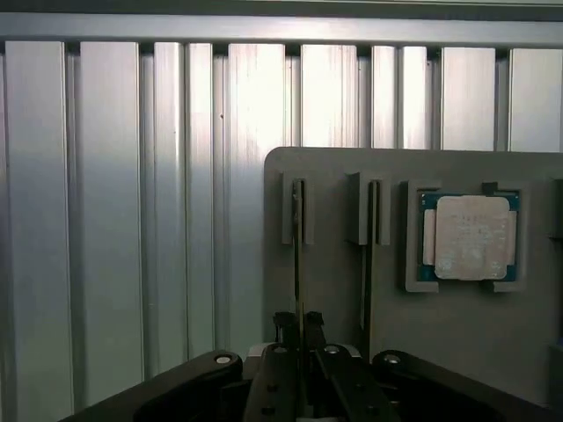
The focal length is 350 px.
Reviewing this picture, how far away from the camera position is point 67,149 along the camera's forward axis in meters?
0.187

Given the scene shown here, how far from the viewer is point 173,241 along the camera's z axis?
0.190m

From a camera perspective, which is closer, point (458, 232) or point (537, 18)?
point (458, 232)

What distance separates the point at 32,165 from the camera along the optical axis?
0.187 metres

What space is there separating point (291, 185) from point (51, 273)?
0.141 m

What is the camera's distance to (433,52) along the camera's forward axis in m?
0.195

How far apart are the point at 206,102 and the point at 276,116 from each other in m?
0.039

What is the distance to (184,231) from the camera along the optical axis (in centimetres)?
19.1

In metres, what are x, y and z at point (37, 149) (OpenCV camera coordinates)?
(-0.132, -0.036, 0.186)

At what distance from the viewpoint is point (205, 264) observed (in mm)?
191

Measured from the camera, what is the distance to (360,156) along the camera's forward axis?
18.6 cm

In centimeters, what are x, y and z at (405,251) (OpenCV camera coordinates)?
(6.4, 1.9, 17.8)

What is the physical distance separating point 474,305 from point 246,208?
0.448 feet

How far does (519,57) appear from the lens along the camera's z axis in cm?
19.4

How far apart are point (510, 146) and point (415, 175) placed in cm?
6.1

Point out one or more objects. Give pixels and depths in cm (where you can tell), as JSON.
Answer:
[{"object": "processor chip", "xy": [472, 238], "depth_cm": 17.5}, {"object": "ram", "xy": [298, 264]}, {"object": "grey holder", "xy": [457, 343], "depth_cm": 19.0}]
